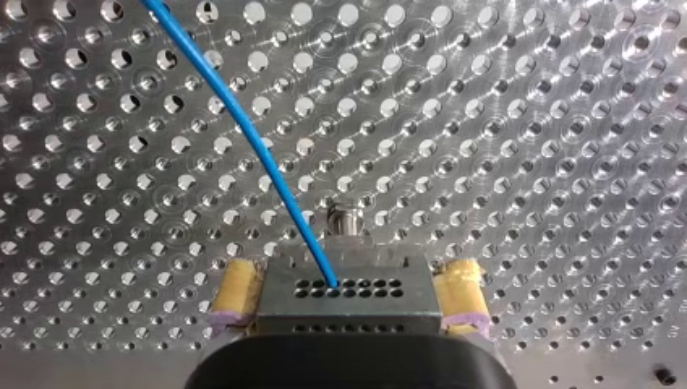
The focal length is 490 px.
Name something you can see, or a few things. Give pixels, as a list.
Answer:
- grey connector block (344, 273)
- thin blue cable (243, 128)

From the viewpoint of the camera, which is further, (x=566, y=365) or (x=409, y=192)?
(x=566, y=365)

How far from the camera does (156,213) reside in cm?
25.2

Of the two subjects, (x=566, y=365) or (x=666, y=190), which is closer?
(x=666, y=190)

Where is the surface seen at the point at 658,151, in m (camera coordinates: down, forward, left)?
(-0.028, 0.242, -0.155)

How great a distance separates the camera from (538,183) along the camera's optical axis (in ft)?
0.818

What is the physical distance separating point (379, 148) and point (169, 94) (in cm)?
10.1

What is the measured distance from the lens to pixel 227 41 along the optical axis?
0.694 feet

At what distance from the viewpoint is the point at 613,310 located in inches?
11.42

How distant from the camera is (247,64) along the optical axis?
21.7cm

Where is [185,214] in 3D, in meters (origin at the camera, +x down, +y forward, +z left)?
(0.003, 0.253, 0.083)

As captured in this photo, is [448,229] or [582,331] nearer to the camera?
[448,229]

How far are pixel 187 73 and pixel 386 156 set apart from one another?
0.326ft

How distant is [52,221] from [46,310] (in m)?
0.062

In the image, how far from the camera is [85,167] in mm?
239

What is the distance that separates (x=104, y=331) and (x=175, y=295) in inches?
2.08

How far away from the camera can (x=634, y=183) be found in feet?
0.821

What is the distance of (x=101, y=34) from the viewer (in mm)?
210
